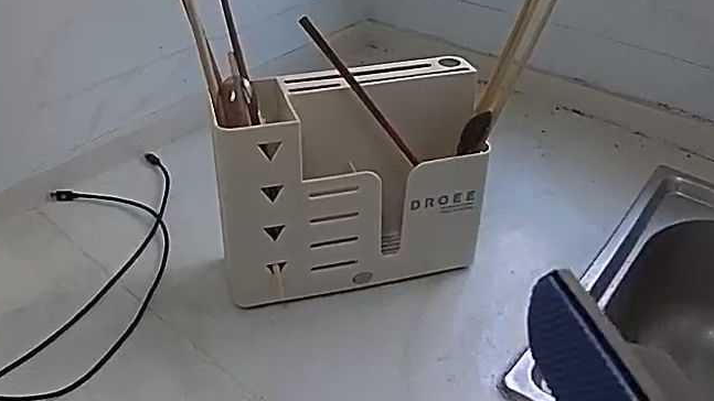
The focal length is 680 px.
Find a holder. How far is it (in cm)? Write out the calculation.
Pixel: (326, 208)
Opposite edges: (218, 198), (488, 164)
Size in the image = sqrt((488 - 218)^2 + (198 - 164)^2) = 272 px
True size: about 21.0 cm
Depth = focal length * true size / size in the image = 680 * 21.0 / 272 = 52.5 cm
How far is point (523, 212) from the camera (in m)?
0.625
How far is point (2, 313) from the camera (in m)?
0.541
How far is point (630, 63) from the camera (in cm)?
73.3
